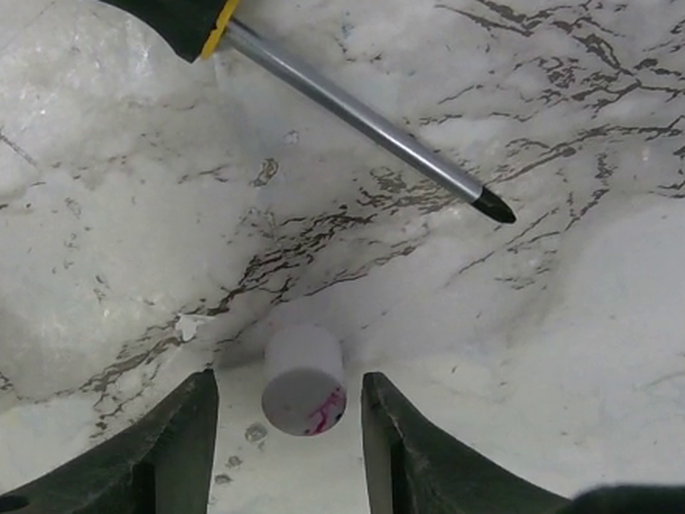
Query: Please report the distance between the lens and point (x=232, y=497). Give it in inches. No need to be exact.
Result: Looks like 7in.
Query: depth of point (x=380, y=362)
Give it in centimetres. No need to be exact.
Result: Point (x=380, y=362) sits about 16cm away.
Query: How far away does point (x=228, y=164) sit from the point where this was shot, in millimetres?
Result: The camera is 137mm from point (x=228, y=164).
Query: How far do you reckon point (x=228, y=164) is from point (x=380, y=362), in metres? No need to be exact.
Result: About 0.06m.
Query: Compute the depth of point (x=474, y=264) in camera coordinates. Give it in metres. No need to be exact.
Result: That's 0.15m.
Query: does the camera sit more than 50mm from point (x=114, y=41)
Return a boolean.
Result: True
